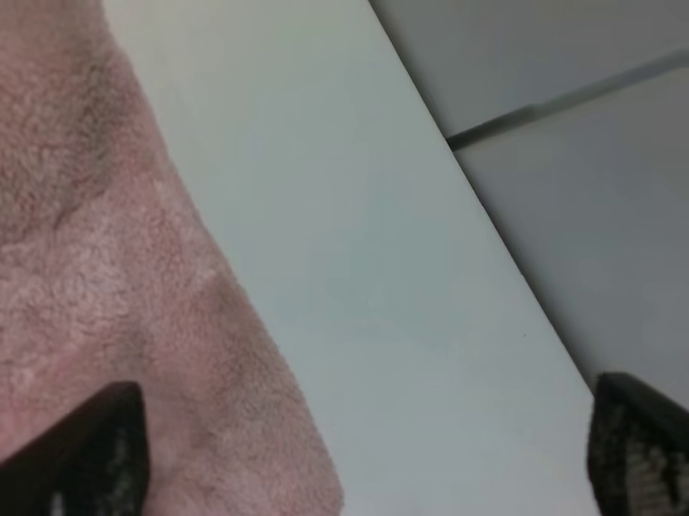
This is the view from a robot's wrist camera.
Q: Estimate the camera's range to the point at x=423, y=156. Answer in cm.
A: 27.0 centimeters
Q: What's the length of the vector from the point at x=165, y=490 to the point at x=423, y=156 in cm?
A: 16.2 centimeters
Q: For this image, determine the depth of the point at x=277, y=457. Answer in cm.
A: 18.3 centimeters
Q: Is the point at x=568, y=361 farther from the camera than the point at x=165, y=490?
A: yes
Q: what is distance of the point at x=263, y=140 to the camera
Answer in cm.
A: 23.0 centimeters
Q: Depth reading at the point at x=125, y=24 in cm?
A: 20.8 centimeters
